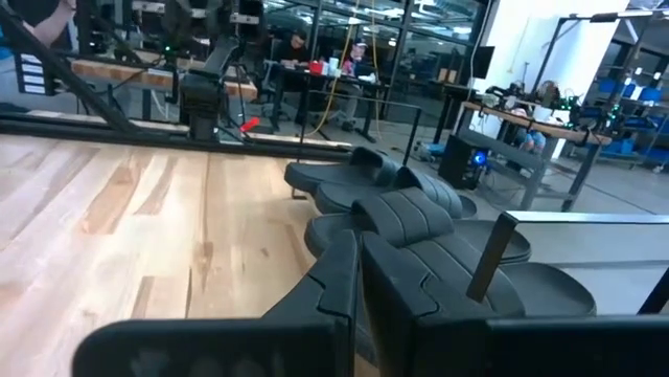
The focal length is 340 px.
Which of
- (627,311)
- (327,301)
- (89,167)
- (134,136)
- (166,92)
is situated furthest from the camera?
(627,311)

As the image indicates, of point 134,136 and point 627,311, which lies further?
point 627,311

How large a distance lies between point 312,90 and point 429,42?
1.892m

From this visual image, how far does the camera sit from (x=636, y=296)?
2186 mm

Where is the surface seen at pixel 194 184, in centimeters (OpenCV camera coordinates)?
(-22.4, -0.1, 55.3)

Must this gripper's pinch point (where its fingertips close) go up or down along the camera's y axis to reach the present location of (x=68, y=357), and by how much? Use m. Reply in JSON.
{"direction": "down", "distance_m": 0.108}

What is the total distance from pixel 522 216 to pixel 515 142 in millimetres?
3853

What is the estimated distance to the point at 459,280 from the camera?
0.248 metres

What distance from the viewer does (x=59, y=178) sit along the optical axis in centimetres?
48.6

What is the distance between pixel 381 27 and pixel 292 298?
4.954 meters

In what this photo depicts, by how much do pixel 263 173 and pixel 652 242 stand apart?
3.971m

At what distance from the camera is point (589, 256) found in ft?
8.587

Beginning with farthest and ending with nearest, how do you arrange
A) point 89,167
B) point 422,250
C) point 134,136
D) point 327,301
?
point 134,136 > point 89,167 > point 422,250 > point 327,301

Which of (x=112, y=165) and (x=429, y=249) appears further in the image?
(x=112, y=165)

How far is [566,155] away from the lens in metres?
3.386

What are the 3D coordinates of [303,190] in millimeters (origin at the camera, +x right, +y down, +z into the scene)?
(-41, 6, 485)

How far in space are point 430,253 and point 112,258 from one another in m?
0.322

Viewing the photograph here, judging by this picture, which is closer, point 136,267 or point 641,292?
point 136,267

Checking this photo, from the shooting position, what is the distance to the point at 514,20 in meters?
4.318

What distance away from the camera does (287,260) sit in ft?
1.354

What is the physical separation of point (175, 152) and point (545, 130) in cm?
317.3

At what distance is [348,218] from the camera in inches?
15.02

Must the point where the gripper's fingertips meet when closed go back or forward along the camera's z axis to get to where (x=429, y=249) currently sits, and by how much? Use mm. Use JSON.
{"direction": "forward", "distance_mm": 174}

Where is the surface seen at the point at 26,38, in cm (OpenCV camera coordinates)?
(-52.0, -25.0, 57.3)

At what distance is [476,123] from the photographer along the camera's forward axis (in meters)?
3.916

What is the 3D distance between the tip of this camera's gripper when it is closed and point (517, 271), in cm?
28.5

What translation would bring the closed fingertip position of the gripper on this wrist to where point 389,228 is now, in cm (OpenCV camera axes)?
(4.2, 2.2, 20.8)
